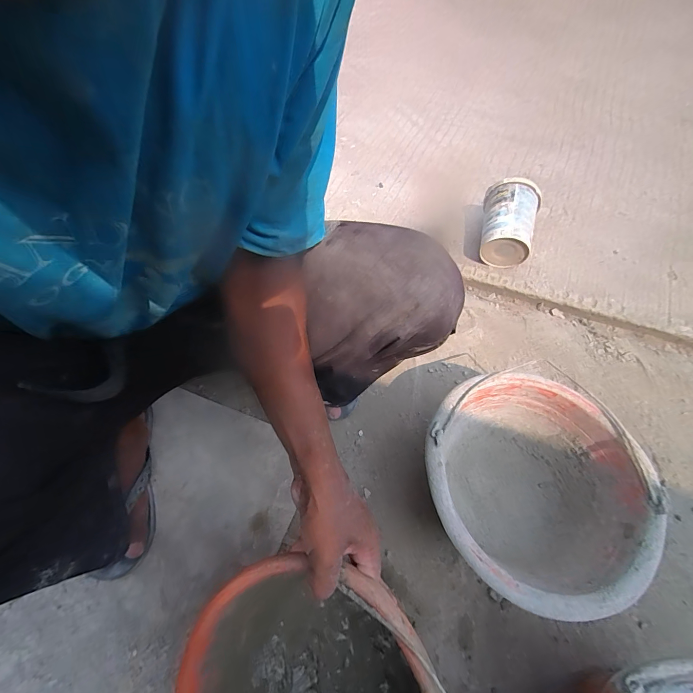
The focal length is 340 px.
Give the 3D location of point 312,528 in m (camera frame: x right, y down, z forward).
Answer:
(-0.029, 0.155, 0.287)

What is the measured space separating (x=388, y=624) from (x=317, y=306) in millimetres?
282

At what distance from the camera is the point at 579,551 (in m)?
0.41

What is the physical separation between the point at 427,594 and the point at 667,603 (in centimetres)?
32.1

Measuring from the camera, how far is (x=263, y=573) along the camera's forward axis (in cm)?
32.3

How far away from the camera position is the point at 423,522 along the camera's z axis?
20.00 inches

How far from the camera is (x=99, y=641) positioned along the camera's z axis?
16.79 inches

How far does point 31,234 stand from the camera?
0.17m

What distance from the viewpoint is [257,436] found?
56.9 centimetres

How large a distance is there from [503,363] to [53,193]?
2.171ft

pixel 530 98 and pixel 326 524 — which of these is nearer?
pixel 326 524

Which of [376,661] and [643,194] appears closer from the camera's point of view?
[376,661]

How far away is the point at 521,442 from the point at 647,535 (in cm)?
17.9

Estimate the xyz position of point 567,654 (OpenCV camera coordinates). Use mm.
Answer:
(276, 384, 420)

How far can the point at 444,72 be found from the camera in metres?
1.19

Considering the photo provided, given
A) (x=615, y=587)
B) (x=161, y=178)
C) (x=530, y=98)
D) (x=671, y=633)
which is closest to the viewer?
(x=161, y=178)

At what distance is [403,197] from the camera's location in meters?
0.88

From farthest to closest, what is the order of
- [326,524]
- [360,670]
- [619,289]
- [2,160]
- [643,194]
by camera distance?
[643,194]
[619,289]
[360,670]
[326,524]
[2,160]

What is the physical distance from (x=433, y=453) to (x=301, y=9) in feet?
1.30

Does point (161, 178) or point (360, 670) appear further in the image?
point (360, 670)

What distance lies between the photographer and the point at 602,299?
0.70 m

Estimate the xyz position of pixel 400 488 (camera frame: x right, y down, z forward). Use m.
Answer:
(0.087, 0.227, 0.540)

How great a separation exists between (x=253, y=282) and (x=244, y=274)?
0.037 feet
